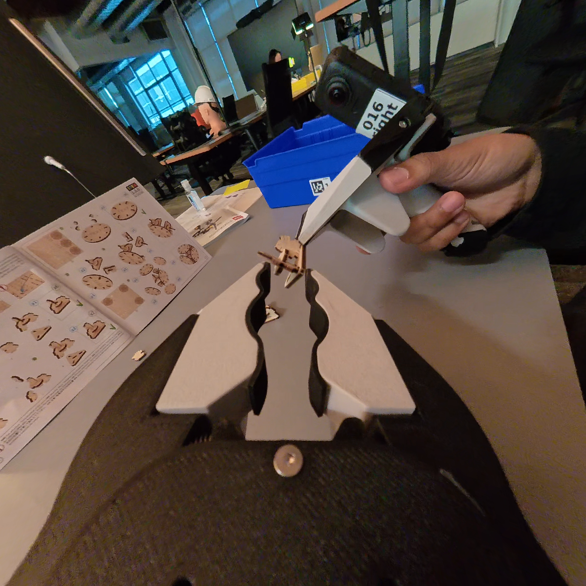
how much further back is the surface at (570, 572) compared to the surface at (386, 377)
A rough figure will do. Approximately 3 cm.
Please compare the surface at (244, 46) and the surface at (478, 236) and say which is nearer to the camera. The surface at (478, 236) is in front.
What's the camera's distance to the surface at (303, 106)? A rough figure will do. The depth is 365 cm.
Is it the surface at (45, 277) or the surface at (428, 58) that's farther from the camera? It's the surface at (428, 58).
